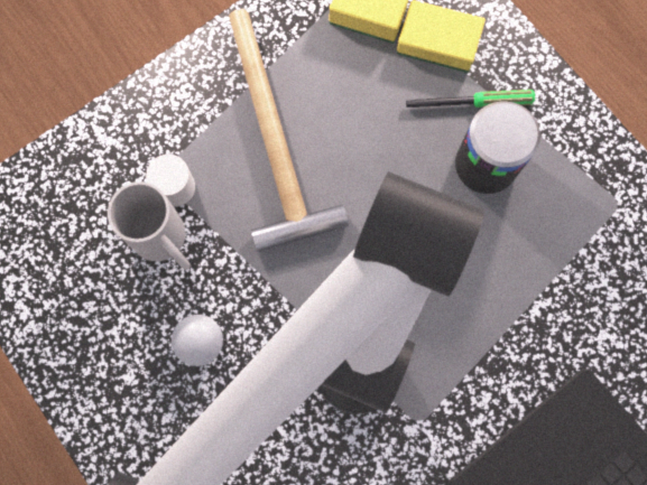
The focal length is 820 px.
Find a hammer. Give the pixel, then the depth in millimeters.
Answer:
(278,151), 959 millimeters

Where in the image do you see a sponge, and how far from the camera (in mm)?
(369, 7), 983 mm

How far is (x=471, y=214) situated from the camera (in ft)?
2.013

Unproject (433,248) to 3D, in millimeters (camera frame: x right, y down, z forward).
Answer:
(80, 4, 604)

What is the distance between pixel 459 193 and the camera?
97.5 centimetres

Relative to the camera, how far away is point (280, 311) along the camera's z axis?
944 mm

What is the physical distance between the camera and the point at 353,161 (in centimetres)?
98.3

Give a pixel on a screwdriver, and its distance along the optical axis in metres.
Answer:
[479,99], 0.982 metres

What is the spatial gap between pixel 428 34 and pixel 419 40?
14 millimetres

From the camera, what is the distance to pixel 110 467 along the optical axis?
905 millimetres

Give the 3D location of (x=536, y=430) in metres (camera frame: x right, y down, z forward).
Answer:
(0.230, 0.204, 0.904)

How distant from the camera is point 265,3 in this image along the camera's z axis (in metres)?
1.030

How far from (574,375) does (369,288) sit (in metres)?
0.389

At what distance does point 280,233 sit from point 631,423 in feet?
1.426

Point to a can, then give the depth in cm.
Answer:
(497, 147), 87.1 cm

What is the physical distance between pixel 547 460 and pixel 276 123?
0.484 meters

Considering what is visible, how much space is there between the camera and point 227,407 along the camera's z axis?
2.305 feet

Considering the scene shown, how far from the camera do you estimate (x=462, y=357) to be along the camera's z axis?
932mm
